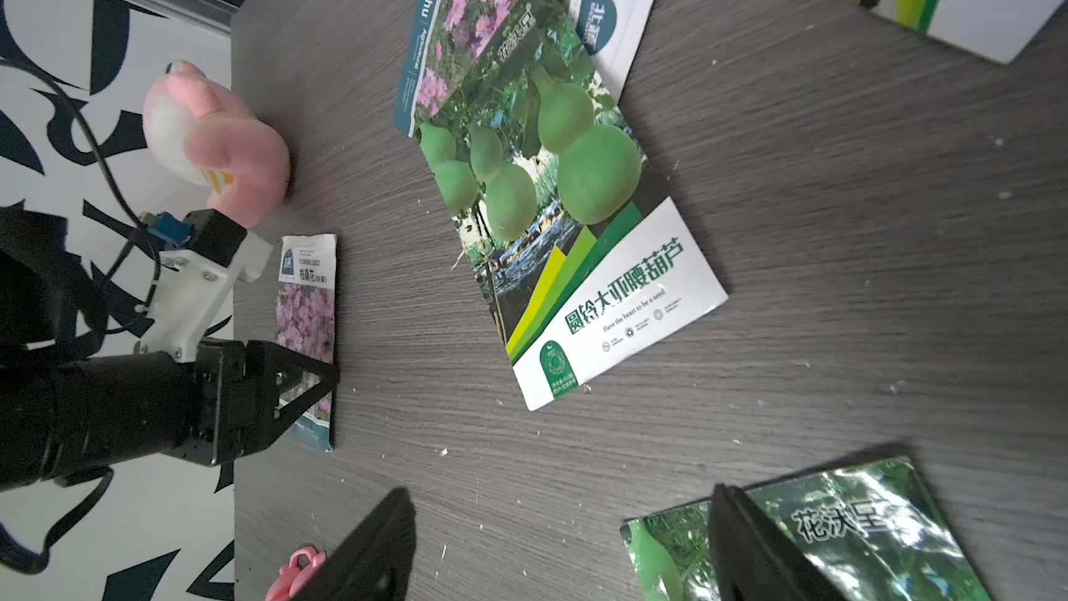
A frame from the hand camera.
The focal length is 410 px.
Prompt: Along the viewing direction, how far away is the gourd seed packet seen at <594, 277>?
Response: 0.192 metres or so.

Prompt: What's the biggest dimension of the gourd seed packet seen at <594, 277>?
Response: It's 0.177 metres long.

Prompt: What is the depth value of the pink plush toy seen at <207, 138>?
Response: It's about 0.342 metres away.

Prompt: how far is the pink plush toy seen at <207, 138> from the gourd seed packet seen at <594, 277> in real life
Response: Approximately 0.360 metres.

